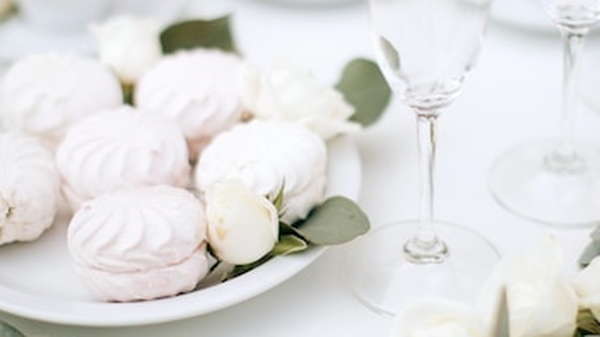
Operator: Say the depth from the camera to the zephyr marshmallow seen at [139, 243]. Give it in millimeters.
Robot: Roughly 744mm
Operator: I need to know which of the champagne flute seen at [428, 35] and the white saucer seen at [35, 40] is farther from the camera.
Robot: The white saucer
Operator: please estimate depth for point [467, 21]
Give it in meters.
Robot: Roughly 0.736m
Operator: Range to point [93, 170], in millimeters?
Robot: Roughly 786mm
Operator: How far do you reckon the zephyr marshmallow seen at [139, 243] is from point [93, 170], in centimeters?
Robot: Roughly 5.8cm
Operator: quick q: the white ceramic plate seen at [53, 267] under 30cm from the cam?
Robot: No
